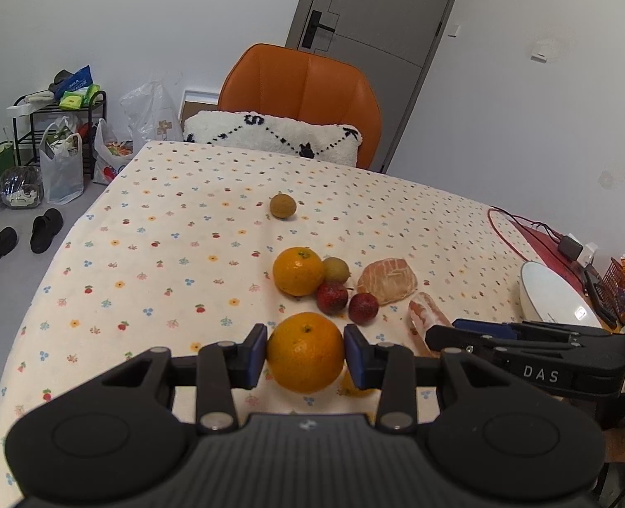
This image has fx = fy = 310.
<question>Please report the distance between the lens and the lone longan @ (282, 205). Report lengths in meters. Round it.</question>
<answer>0.31m</answer>
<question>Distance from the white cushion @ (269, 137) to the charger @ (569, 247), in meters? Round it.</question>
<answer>0.80m</answer>
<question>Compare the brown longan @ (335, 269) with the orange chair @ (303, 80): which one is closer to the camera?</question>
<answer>the brown longan</answer>
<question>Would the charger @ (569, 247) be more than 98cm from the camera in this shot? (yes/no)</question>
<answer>no</answer>
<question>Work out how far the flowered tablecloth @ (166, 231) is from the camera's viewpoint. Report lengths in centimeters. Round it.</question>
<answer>26cm</answer>
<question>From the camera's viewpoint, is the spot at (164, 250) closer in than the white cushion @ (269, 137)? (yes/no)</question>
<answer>yes</answer>
